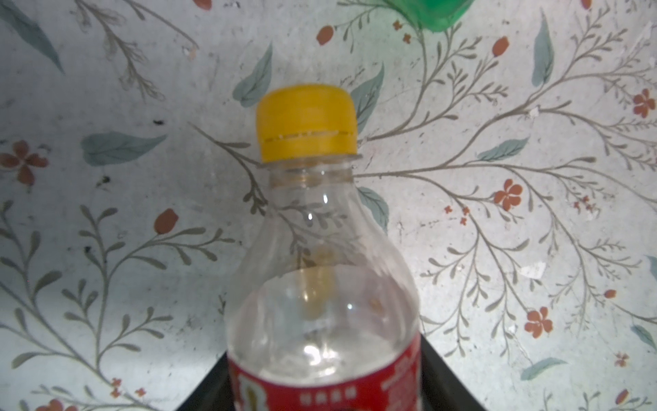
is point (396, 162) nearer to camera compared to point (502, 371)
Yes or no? yes
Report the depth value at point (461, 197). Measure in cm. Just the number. 11.6
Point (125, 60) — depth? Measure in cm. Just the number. 9.0
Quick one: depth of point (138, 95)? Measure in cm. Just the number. 9.2
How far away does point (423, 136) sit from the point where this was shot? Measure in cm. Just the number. 11.0
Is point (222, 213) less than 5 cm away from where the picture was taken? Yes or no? no
